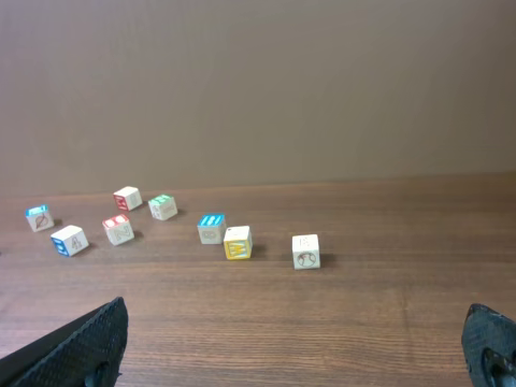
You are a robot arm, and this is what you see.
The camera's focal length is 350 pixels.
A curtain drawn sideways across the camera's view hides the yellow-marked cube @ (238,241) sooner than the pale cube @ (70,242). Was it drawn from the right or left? Right.
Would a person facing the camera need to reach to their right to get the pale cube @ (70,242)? Yes.
